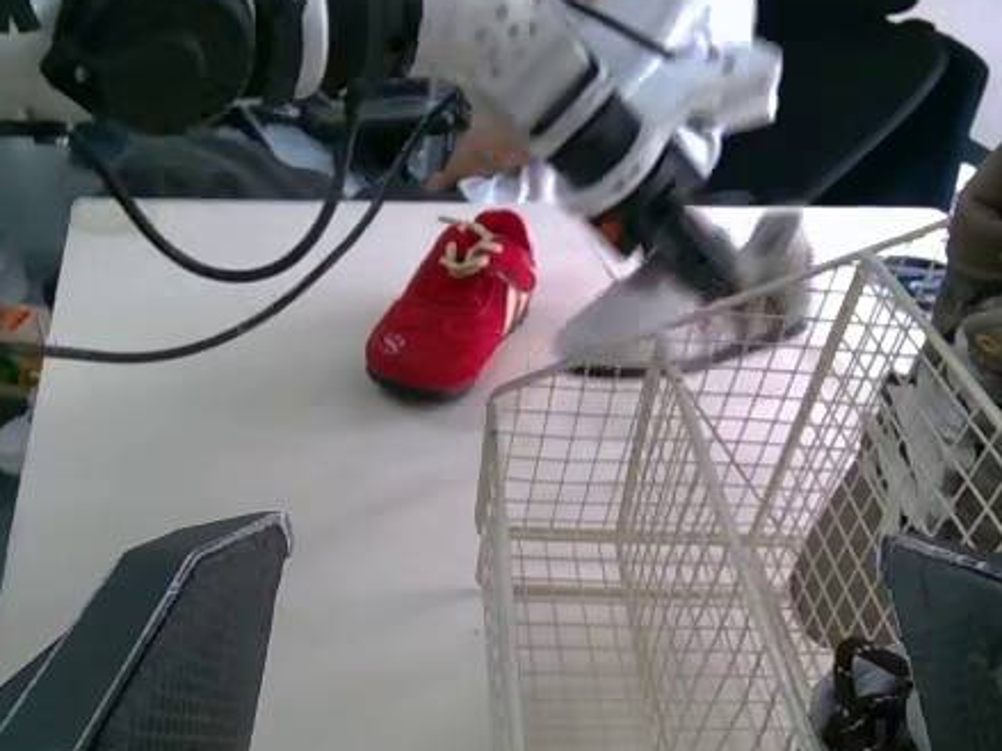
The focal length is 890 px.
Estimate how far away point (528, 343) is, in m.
0.552
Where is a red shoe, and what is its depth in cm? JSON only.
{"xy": [434, 338], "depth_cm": 49.6}
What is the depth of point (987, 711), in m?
0.079
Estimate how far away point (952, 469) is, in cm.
27.3
